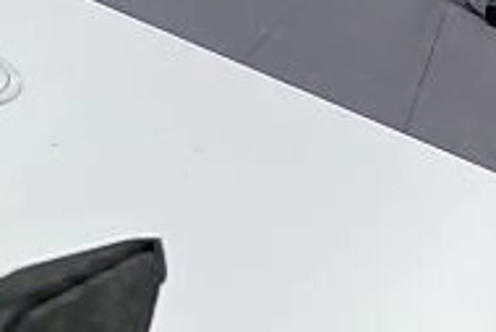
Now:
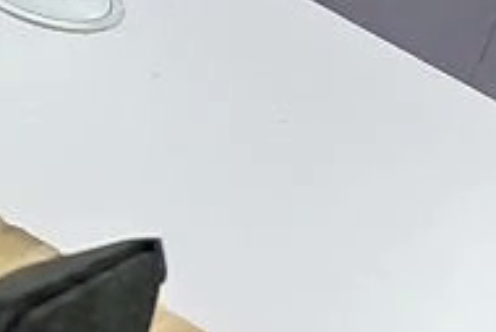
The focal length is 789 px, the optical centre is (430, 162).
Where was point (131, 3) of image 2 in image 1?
[30, 76]
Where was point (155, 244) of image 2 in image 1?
on the gripper
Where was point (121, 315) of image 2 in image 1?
on the gripper
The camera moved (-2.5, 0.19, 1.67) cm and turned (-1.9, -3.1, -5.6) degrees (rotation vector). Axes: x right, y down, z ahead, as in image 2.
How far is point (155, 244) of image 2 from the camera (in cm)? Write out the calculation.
In image 1: it moves with the camera, so can't triangulate
Depth ≈ 9.7 cm
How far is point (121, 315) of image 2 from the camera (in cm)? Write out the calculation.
In image 1: it moves with the camera, so can't triangulate
Depth ≈ 8.7 cm
